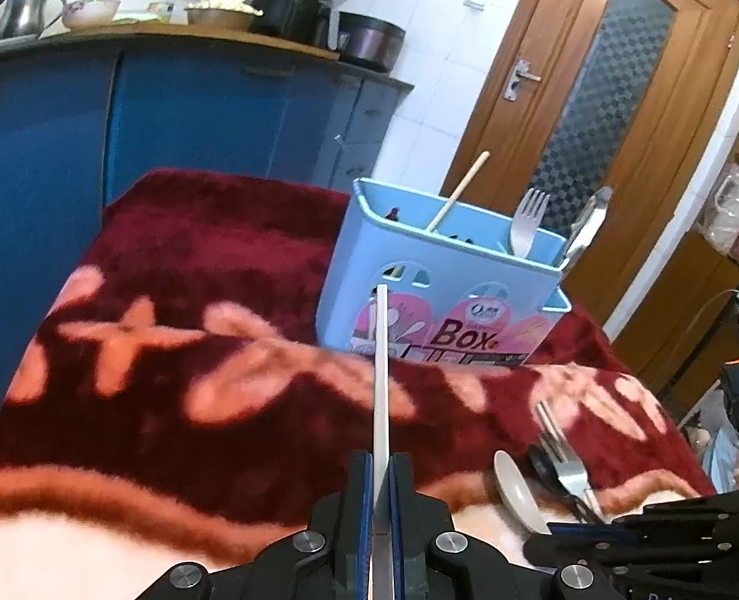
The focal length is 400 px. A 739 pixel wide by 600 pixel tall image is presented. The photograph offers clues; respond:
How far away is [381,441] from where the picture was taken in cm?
12.1

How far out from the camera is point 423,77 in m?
1.406

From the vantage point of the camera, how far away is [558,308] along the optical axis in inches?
11.52

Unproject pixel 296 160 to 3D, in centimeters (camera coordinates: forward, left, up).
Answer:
(104.1, 19.8, 38.5)

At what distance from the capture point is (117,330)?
222 millimetres

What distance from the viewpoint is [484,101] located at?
135.8 centimetres

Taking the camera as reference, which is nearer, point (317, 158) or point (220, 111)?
point (220, 111)

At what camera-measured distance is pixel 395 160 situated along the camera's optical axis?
1.590m

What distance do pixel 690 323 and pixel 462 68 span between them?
1.204 m

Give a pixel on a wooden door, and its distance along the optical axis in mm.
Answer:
(620,111), 1170 mm

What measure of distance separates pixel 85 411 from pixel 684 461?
48.9cm

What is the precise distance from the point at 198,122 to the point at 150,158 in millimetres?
119

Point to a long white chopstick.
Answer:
(381, 370)

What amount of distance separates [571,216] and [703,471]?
132.6 cm

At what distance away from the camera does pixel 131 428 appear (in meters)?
0.172

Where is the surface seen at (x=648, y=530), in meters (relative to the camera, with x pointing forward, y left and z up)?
(0.149, -0.150, -0.117)

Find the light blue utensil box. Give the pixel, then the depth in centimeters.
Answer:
(445, 279), 24.8 centimeters

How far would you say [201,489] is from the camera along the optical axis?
15.9cm

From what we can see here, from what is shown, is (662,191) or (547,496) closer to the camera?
(547,496)
